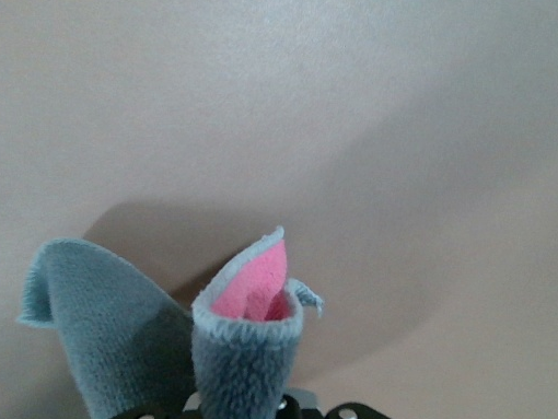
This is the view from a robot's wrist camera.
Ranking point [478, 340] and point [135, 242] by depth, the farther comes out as point [478, 340].
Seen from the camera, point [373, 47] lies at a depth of 0.261 m.
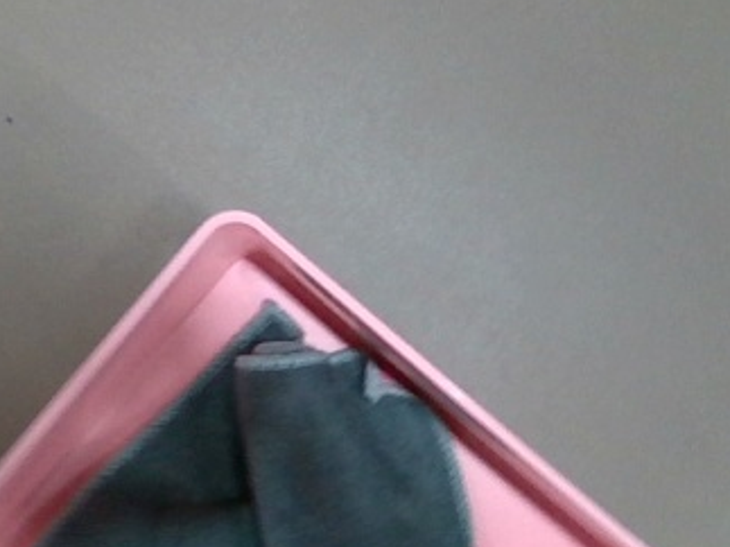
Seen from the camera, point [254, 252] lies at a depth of 0.368 m.
